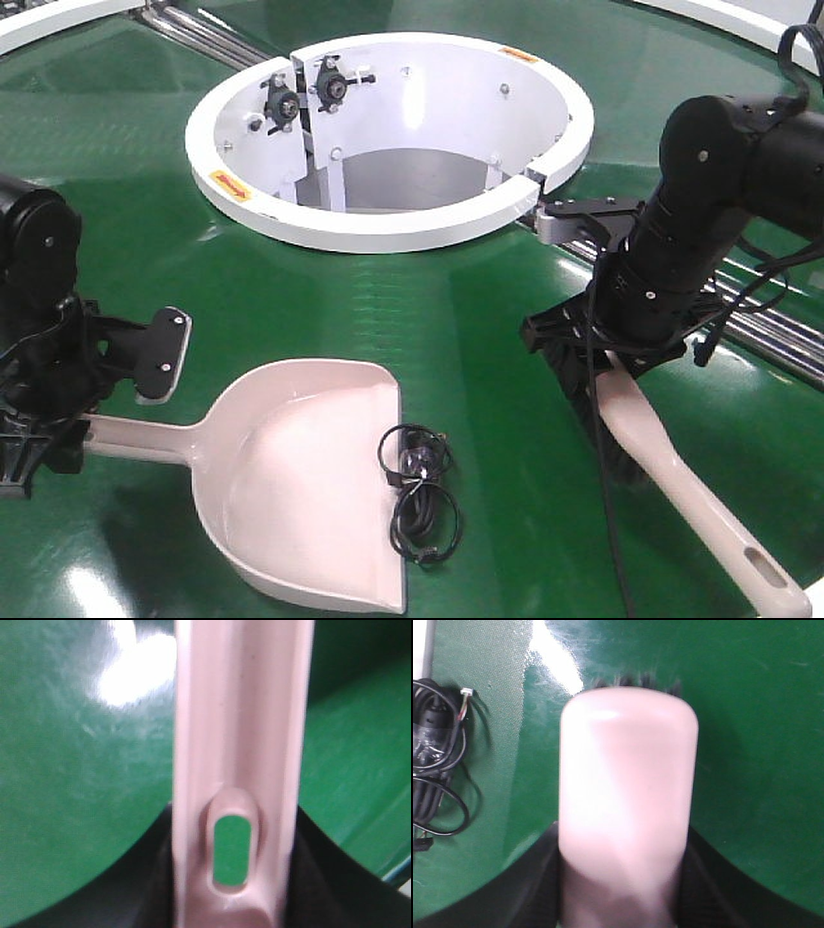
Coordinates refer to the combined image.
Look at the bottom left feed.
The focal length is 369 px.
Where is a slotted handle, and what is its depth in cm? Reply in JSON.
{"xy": [236, 757], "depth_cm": 11.1}
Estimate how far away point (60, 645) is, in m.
0.163
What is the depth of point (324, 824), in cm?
21.2
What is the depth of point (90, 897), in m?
0.066
